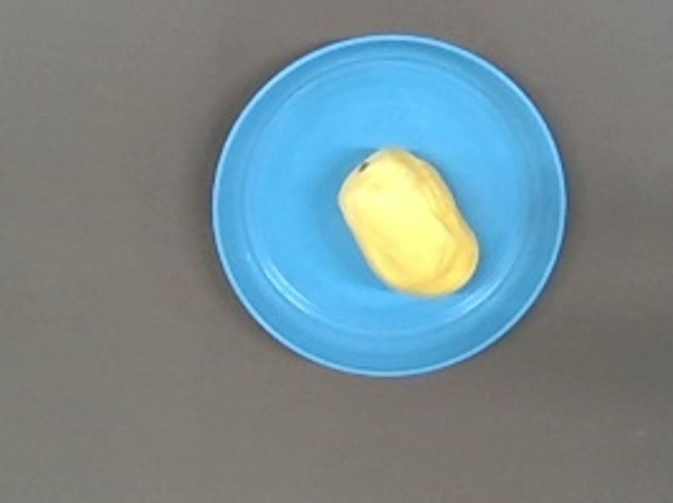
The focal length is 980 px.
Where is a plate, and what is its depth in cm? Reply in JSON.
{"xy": [282, 200], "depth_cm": 56.5}
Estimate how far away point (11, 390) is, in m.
0.589
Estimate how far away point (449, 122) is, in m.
0.554
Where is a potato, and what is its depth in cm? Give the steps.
Position in the image: (408, 218)
Edges: (370, 154), (445, 294)
Size in the image = √((445 - 370)² + (294 - 154)²) = 159 px
Actual size ≈ 8.7 cm
Distance from the camera = focal length × actual size / size in the image = 980 × 8.7 / 159 = 53.6 cm
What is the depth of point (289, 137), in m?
0.557
